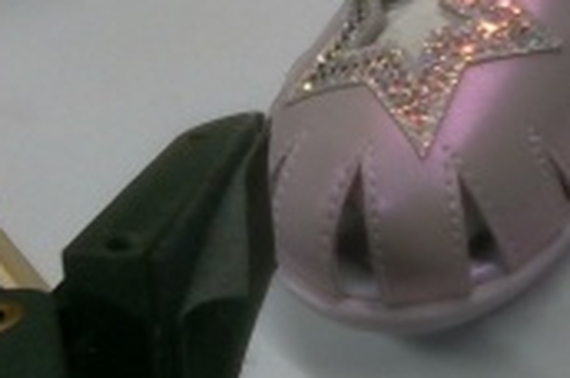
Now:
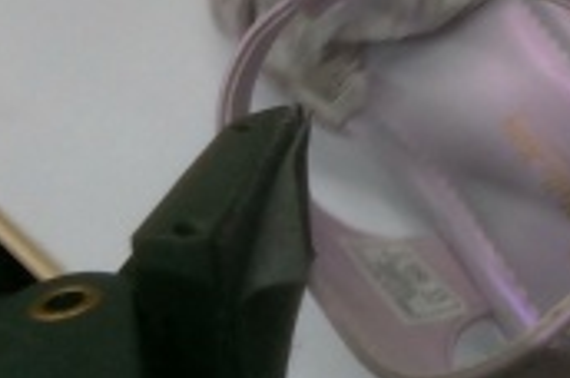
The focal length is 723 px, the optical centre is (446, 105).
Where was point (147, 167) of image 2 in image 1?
hidden
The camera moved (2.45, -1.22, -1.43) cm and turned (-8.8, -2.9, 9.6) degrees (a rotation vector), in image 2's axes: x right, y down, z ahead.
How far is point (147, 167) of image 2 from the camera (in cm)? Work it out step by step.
Same point in image 1: hidden, so can't triangulate
Depth by eye ≈ 19.8 cm
